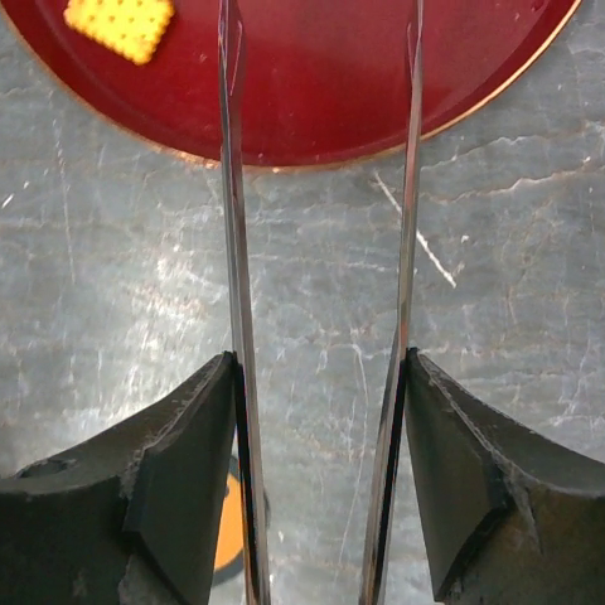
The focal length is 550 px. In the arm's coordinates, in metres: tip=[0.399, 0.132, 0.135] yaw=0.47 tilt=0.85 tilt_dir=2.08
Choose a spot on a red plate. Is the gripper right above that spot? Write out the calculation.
Red plate: at (327, 47)
Where the gripper would land: (336, 328)
Gap right in the picture ≈ -0.004 m
Gap up in the picture ≈ 0.136 m
Picture right, in the arm's axes = (cos(yaw), sin(yaw)) = (cos(0.47), sin(0.47)) = (0.892, 0.453)
Picture up, in the arm's axes = (-sin(yaw), cos(yaw)) = (-0.453, 0.892)
Move = gap right * picture right + gap up * picture up = -0.004 * (0.892, 0.453) + 0.136 * (-0.453, 0.892) = (-0.065, 0.120) m
Target = tip + move = (0.399, 0.132) + (-0.065, 0.120) = (0.334, 0.252) m
Length of the move = sqrt((-0.065)^2 + 0.120^2) = 0.136 m
Lined up (within 0.02 m)? 0.136 >= 0.02, so no
